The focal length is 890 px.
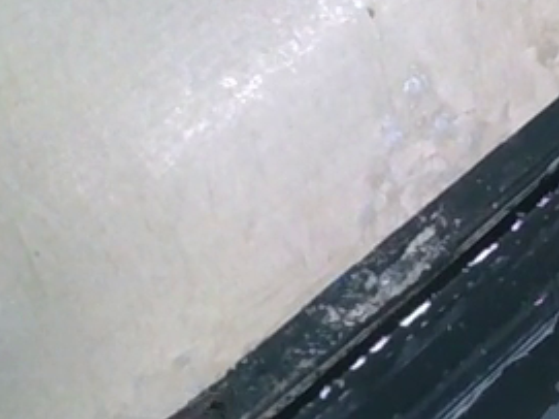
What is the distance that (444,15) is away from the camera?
39.3 cm

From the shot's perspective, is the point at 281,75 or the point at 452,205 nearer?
the point at 281,75

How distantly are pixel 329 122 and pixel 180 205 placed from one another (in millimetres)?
71

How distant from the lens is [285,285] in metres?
0.398

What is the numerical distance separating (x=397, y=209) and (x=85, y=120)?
0.142 meters

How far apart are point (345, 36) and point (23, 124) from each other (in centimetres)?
13.0

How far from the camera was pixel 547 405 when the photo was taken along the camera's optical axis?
1.548 ft

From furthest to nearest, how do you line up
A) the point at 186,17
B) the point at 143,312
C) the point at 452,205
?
the point at 452,205
the point at 143,312
the point at 186,17

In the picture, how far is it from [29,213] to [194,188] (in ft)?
0.201

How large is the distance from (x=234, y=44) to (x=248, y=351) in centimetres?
13.3

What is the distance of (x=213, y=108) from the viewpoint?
1.198 ft

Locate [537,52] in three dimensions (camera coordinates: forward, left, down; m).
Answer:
(0.418, -0.124, -0.076)

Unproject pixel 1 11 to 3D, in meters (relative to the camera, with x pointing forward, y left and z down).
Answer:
(0.328, 0.091, -0.066)

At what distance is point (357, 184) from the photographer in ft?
1.310

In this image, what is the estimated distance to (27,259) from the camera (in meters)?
0.353

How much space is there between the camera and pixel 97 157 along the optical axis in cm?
35.3

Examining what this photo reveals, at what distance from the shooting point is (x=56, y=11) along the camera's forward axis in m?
0.335

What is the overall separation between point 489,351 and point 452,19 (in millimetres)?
171

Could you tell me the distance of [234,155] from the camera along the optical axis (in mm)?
373

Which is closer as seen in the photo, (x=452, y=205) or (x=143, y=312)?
(x=143, y=312)

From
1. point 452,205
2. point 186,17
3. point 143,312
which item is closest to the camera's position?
point 186,17

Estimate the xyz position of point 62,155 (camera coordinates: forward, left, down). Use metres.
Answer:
(0.348, 0.076, -0.019)

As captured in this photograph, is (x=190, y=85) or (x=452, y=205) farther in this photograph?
(x=452, y=205)
